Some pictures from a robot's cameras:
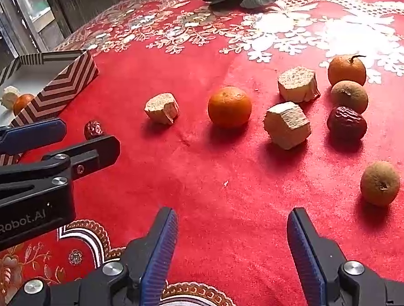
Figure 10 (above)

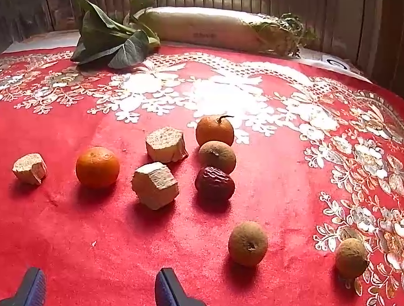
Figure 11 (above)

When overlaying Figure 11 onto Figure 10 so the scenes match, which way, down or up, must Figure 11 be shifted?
up
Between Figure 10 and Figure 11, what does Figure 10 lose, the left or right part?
right
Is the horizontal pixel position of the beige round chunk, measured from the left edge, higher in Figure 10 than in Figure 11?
yes
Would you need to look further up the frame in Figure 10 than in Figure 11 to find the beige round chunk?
yes
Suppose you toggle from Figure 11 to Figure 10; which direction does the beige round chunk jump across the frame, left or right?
right
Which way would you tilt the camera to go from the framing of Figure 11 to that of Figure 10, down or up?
down
